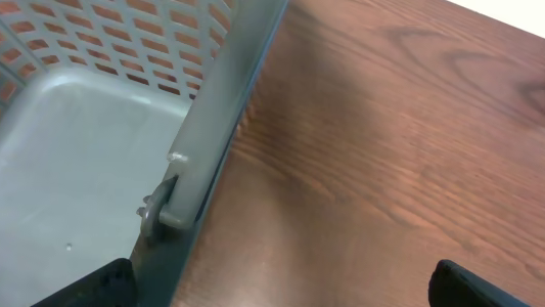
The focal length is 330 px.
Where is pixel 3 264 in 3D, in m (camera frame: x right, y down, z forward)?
(-0.264, 0.109, 0.327)

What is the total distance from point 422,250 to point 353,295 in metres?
0.10

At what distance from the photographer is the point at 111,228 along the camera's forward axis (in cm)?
34.3

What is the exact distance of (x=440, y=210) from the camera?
0.40 m

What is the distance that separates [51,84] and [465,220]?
50.9cm

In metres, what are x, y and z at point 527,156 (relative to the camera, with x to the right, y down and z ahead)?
(0.338, 0.003, 0.428)

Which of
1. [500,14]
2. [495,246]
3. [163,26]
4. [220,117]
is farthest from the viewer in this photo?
[500,14]

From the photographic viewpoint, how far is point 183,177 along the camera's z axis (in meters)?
0.11

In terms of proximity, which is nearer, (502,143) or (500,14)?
(502,143)

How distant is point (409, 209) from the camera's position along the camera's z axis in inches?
15.53

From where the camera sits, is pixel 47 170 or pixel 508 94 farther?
pixel 508 94

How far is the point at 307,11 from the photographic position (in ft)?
1.55

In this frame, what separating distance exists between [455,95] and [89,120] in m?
0.46

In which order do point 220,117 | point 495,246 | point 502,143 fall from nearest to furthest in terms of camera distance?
point 220,117
point 495,246
point 502,143

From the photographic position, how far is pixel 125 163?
1.186ft

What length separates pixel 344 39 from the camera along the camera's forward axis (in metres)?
0.46

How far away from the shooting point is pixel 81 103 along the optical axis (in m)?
0.38

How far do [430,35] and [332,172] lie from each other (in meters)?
0.26

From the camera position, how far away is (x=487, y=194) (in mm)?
407

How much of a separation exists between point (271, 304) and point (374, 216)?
0.507 ft

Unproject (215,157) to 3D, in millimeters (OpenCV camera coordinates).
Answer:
(-20, 1, 115)

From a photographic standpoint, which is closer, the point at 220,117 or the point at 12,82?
the point at 220,117

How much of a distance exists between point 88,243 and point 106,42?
19.8 cm
